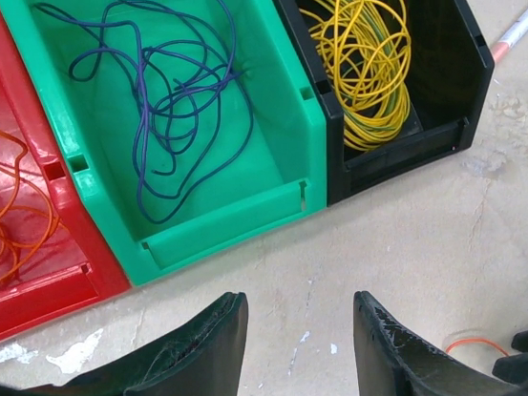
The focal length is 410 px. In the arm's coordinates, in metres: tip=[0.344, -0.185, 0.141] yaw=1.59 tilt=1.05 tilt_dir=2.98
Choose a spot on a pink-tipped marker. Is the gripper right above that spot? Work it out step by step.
Pink-tipped marker: at (506, 37)
Where the gripper would land: (250, 305)
Error right in the image ≈ 0.209 m
Error up in the image ≈ 0.228 m
Image right, in the arm's axes = (cos(yaw), sin(yaw)) = (cos(1.59), sin(1.59)) = (-0.019, 1.000)
Image up, in the arm's axes = (-sin(yaw), cos(yaw)) = (-1.000, -0.019)
Move = error right * image right + error up * image up = 0.209 * (-0.019, 1.000) + 0.228 * (-1.000, -0.019) = (-0.232, 0.205) m
New position = tip + move = (0.344, -0.185) + (-0.232, 0.205) = (0.112, 0.020) m
Length of the move = sqrt((-0.232)^2 + 0.205^2) = 0.310 m
Lined up (within 0.02 m)? 0.310 >= 0.02, so no
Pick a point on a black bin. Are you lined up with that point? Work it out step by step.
Black bin: at (453, 61)
Where the gripper would land: (250, 305)
Error right in the image ≈ 0.118 m
Error up in the image ≈ 0.158 m
Image right, in the arm's axes = (cos(yaw), sin(yaw)) = (cos(1.59), sin(1.59)) = (-0.019, 1.000)
Image up, in the arm's axes = (-sin(yaw), cos(yaw)) = (-1.000, -0.019)
Move = error right * image right + error up * image up = 0.118 * (-0.019, 1.000) + 0.158 * (-1.000, -0.019) = (-0.160, 0.115) m
New position = tip + move = (0.344, -0.185) + (-0.160, 0.115) = (0.184, -0.070) m
Length of the move = sqrt((-0.160)^2 + 0.115^2) = 0.197 m
Lined up (within 0.02 m)? 0.197 >= 0.02, so no
